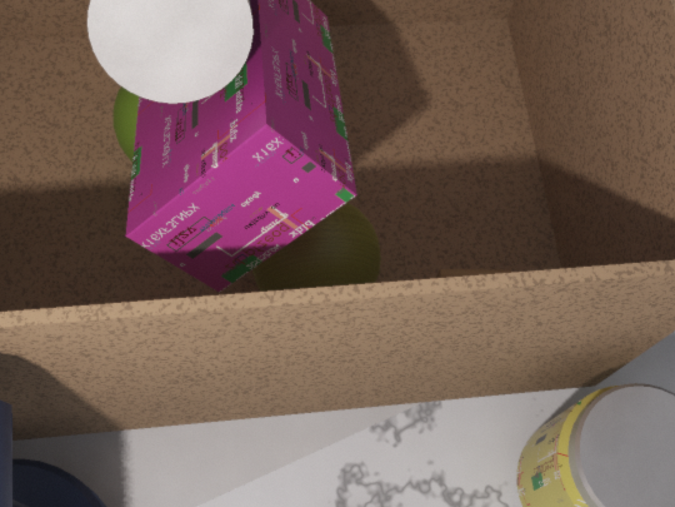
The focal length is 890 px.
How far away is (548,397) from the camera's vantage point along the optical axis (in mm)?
585

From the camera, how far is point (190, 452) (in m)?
0.555

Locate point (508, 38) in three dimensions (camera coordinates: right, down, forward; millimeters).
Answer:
(133, -167, 687)

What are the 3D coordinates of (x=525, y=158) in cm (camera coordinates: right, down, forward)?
(13.8, -7.0, 64.8)

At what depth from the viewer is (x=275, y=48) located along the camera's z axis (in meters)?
0.436

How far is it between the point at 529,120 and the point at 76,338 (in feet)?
1.325

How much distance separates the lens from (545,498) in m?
0.507

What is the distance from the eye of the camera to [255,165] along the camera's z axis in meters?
0.398

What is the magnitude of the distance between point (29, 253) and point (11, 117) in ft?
0.349

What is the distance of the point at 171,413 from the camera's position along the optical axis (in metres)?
0.528

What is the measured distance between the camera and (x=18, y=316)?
35.4 centimetres

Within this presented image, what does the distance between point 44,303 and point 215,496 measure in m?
0.167

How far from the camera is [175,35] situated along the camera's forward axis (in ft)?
1.252

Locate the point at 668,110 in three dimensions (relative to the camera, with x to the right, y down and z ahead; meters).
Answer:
(0.168, -0.073, 0.450)

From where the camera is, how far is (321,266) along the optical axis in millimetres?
522
